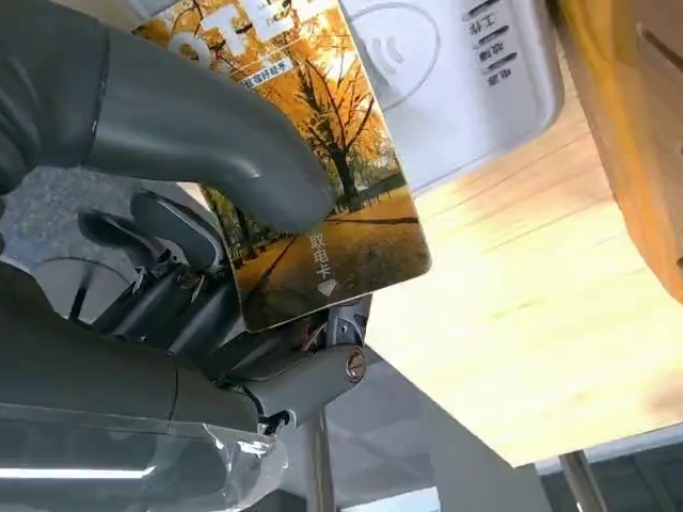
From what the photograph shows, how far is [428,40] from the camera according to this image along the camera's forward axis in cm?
12.2

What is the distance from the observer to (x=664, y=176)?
0.12 metres

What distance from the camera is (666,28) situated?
79mm

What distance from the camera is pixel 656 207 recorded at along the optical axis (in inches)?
5.62

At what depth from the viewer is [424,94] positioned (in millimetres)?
133

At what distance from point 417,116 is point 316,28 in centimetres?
3.9

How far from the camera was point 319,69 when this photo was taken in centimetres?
12.0

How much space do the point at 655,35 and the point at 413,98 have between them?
0.06 meters

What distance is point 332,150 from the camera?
4.92 inches

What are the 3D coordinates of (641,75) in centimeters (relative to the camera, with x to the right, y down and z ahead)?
(6.3, -3.8, 10.0)

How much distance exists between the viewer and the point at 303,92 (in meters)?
0.12

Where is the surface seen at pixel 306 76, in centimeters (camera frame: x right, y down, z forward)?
(-0.9, -4.7, 12.1)

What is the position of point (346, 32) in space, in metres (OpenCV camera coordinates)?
(0.001, -0.057, 0.118)

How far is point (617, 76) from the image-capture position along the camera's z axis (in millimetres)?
116
